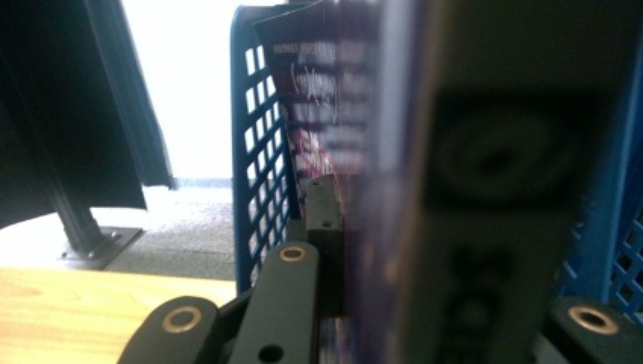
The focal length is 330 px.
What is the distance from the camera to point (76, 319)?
13.22 inches

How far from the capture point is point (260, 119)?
181 mm

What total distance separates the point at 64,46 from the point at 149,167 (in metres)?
0.79

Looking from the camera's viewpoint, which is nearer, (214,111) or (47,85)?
(47,85)

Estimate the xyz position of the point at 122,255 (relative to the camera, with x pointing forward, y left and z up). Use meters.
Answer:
(1.403, 0.850, -0.317)

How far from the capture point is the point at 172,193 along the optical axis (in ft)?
6.15

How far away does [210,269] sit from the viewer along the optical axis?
4.282ft

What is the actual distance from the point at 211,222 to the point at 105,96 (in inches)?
27.64

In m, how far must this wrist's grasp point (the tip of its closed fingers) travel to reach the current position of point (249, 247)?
0.08

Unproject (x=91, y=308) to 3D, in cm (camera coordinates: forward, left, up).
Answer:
(34.7, 24.3, -13.5)

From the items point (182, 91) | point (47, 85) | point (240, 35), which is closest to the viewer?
point (240, 35)

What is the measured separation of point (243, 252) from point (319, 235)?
90mm

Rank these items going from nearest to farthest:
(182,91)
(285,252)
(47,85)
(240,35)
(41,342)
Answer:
(285,252), (240,35), (41,342), (47,85), (182,91)

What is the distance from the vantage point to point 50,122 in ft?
4.01

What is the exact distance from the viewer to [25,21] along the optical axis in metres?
1.07

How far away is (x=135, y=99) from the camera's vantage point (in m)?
1.61

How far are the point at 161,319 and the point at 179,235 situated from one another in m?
1.59

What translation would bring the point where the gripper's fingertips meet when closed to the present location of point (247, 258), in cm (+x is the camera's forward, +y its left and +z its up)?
(6.2, 4.7, -3.4)

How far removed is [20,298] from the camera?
36.6 centimetres

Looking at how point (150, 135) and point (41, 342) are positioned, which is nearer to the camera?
point (41, 342)

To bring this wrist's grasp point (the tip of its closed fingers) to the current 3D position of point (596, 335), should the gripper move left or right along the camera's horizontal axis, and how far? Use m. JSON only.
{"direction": "right", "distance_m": 0.041}

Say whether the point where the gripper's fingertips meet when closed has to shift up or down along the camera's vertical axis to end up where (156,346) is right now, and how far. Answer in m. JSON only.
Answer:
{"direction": "down", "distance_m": 0.021}

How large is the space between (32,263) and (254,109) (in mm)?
1653

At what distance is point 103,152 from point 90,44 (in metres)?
0.40

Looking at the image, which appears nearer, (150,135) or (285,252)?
(285,252)

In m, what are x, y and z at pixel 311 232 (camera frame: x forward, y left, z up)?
(0.091, 0.002, -0.014)

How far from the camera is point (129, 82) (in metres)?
1.57
